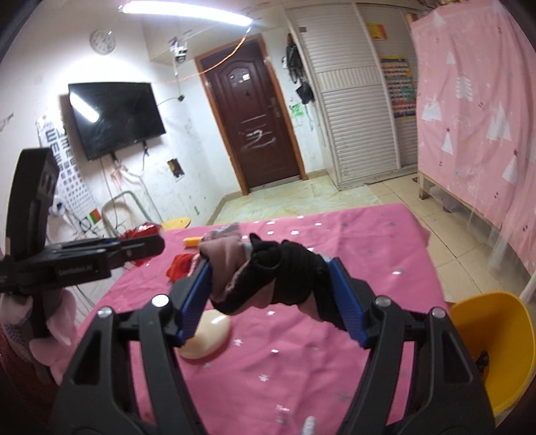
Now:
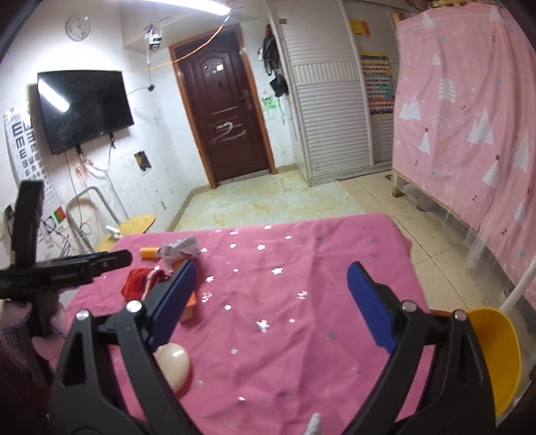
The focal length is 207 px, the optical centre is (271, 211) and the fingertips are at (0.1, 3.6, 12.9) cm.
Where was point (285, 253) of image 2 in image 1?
[315, 236]
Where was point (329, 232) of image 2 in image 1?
[352, 219]
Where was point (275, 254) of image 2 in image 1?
[307, 237]
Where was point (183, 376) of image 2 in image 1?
[222, 337]
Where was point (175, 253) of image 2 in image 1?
[220, 237]
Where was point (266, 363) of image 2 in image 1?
[298, 321]
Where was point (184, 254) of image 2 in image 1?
[227, 237]
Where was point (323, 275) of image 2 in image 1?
[347, 252]
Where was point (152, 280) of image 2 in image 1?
[197, 262]
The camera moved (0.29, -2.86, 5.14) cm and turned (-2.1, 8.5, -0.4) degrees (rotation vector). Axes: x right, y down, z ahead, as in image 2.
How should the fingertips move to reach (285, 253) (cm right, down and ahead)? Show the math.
In image 1: (315, 236)
Lens distortion: small
Corrected for the turn = (315, 236) rotated by (2.1, -8.5, 0.4) degrees = (283, 228)
Shift in y = 228 - 253 = -25 px
Pixels from centre = 228 - 211 = 17 px
Depth = (focal length × move down - pixels from centre × move ahead) / shift = (207 × (-2.86) - 17 × 5.14) / (-25) = (-592.02 - 87.38) / (-25) = -679.4 / (-25) = 27.2 cm
Right of the camera ≈ 1.8 cm
Down from the camera ≈ 5.7 cm
Offset = (right, down, depth) - fingertips = (1.8, 5.7, 27.2) - (0.1, 3.6, 12.9) = (1.7, 2.1, 14.3) cm
If I closed now, would that point be between the fingertips? no
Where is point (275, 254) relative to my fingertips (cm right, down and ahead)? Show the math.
In image 1: (307, 237)
Lens distortion: small
Corrected for the turn = (307, 237) rotated by (2.1, -8.5, 0.4) degrees = (276, 229)
Shift in y = 229 - 254 = -25 px
Pixels from centre = 229 - 211 = 18 px
Depth = (focal length × move down - pixels from centre × move ahead) / shift = (207 × (-2.86) - 18 × 5.14) / (-25) = (-592.02 - 92.52) / (-25) = -684.54 / (-25) = 27.4 cm
Right of the camera = (x - centre x) × depth / focal length = (275 - 271) × 27.4 / 207 = 0.5 cm
Down from the camera = (y - centre y) × depth / focal length = (254 - 211) × 27.4 / 207 = 5.7 cm
Offset = (right, down, depth) - fingertips = (0.5, 5.7, 27.4) - (0.1, 3.6, 12.9) = (0.4, 2.1, 14.5) cm
If I closed now, would that point be between the fingertips? no
